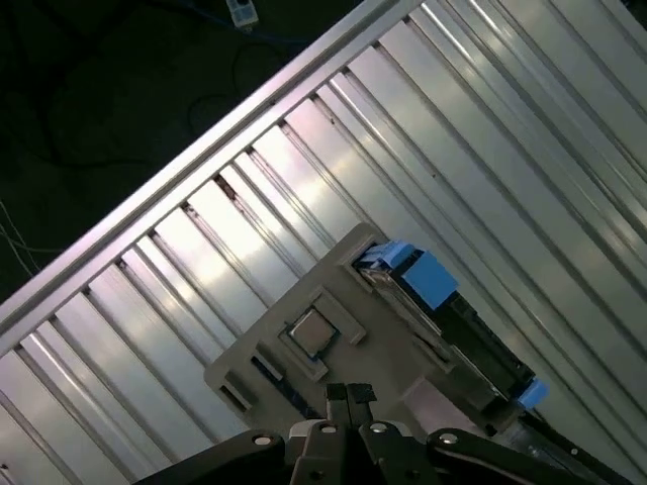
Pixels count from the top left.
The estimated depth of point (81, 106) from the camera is 120 centimetres.
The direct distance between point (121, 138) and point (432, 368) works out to 118 centimetres.
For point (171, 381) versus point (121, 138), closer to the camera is point (171, 381).
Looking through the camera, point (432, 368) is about 37 centimetres away.
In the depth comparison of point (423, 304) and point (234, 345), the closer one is point (423, 304).
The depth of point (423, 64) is 39 centimetres.
